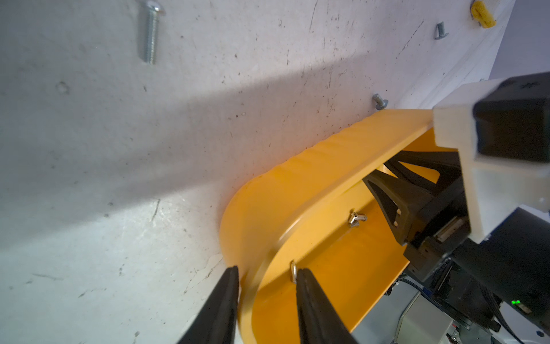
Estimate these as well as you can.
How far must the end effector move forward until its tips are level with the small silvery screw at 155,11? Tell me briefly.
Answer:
Close to 4.5 cm.
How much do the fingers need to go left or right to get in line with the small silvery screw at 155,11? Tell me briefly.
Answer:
Maybe 5.1 cm to the left.
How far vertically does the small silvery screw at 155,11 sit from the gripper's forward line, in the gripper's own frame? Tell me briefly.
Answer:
Looks like 10.8 cm up.
